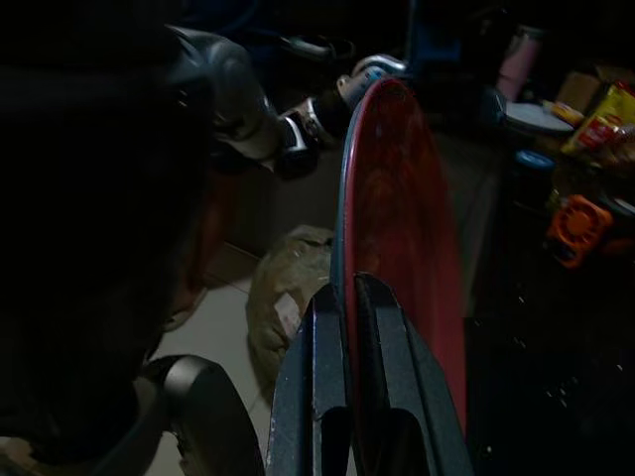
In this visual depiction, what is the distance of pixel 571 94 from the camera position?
100.1 cm

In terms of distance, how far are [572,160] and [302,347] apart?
34.67 inches

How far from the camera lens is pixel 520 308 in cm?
39.6

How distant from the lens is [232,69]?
1.050ft

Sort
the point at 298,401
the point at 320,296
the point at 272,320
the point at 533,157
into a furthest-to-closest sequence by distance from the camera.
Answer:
the point at 272,320, the point at 533,157, the point at 320,296, the point at 298,401

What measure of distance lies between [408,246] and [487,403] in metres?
0.17

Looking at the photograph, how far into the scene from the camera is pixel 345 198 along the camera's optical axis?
0.10 metres

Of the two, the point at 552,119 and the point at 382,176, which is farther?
the point at 552,119

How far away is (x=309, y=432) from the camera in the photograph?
0.07 meters

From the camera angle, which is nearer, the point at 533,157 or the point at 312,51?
the point at 533,157

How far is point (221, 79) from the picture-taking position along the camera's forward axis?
313 millimetres

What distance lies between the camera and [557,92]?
104.6 cm

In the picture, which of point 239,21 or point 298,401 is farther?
point 239,21

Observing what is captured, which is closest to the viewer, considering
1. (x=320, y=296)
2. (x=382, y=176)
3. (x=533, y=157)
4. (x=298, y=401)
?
(x=298, y=401)

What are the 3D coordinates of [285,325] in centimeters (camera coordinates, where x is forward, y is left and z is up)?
(93.3, 8.1, -23.1)

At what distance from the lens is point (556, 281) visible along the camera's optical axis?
45.5 centimetres

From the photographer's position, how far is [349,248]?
9.9 cm

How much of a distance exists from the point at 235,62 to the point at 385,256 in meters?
0.22

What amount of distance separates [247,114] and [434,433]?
33.6 cm

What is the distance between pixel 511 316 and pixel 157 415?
38.0 cm

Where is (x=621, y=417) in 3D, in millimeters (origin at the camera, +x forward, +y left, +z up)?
(303, -230, -147)

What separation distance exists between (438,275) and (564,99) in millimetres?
1012

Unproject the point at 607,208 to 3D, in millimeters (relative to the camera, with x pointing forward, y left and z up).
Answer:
(460, -333, 21)
